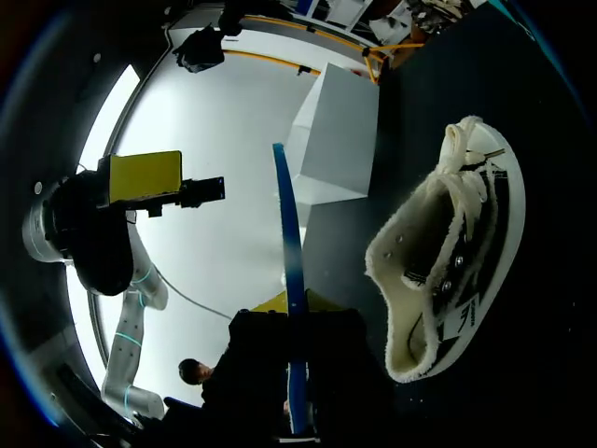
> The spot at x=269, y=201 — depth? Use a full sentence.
Along the camera's viewing axis, the spot at x=269, y=201 is 5.0 feet out.
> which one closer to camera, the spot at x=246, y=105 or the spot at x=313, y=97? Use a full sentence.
Between the spot at x=313, y=97 and the spot at x=246, y=105, the nearer to the camera turns out to be the spot at x=313, y=97.
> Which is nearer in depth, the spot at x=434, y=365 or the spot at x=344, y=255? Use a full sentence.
Looking at the spot at x=434, y=365 and the spot at x=344, y=255, the camera sits closer to the spot at x=434, y=365.
